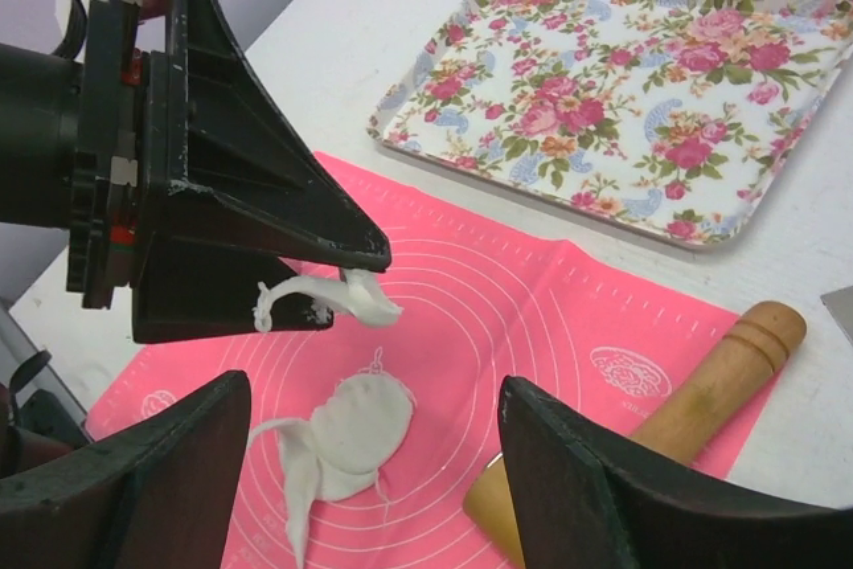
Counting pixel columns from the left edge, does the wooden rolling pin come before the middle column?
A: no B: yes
A
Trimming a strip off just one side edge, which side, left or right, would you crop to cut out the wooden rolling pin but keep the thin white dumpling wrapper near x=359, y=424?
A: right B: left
A
